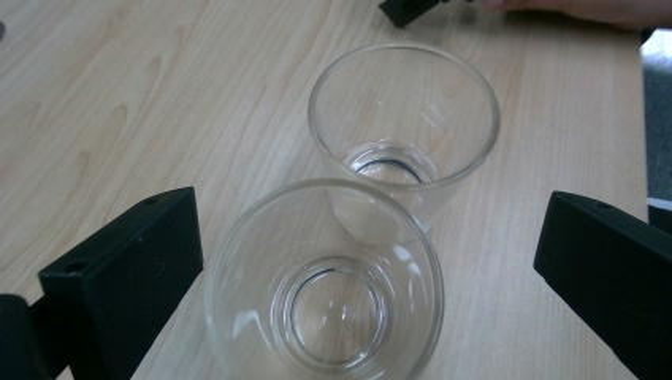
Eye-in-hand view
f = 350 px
Estimate the real-world distance between the point at (x=630, y=173) and the point at (x=164, y=49). -> 34.0 centimetres
Estimate the real-world distance between the point at (x=533, y=333) and the point at (x=544, y=307). -> 1.5 centimetres
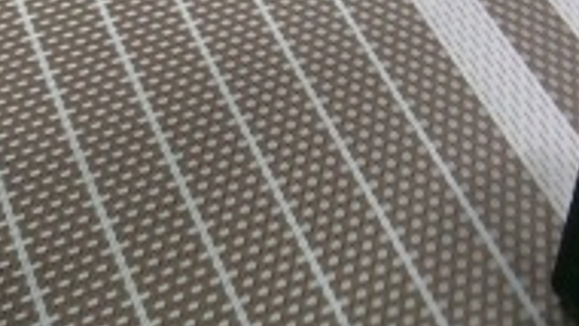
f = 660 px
Estimate the real-world distance between the point at (x=324, y=290) and the point at (x=227, y=50). -> 4.3 centimetres
Estimate the real-world distance between the point at (x=184, y=4) and the point at (x=220, y=199). -> 3.9 centimetres
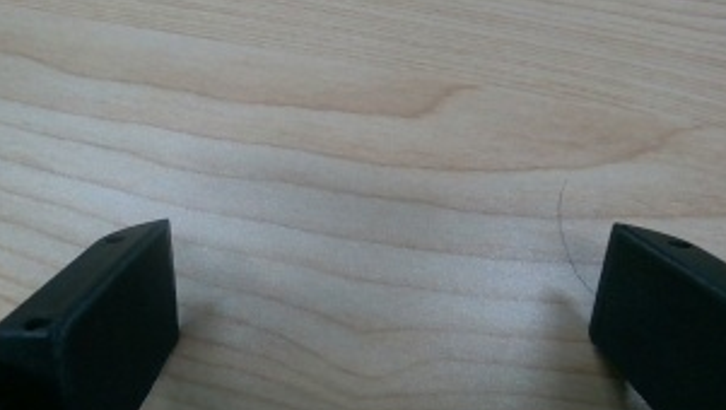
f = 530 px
Estimate the real-world distance between the point at (x=377, y=203) and the point at (x=536, y=160). -> 3.8 centimetres
Estimate the real-world distance between the point at (x=133, y=179) and the point at (x=678, y=34). -> 14.3 centimetres
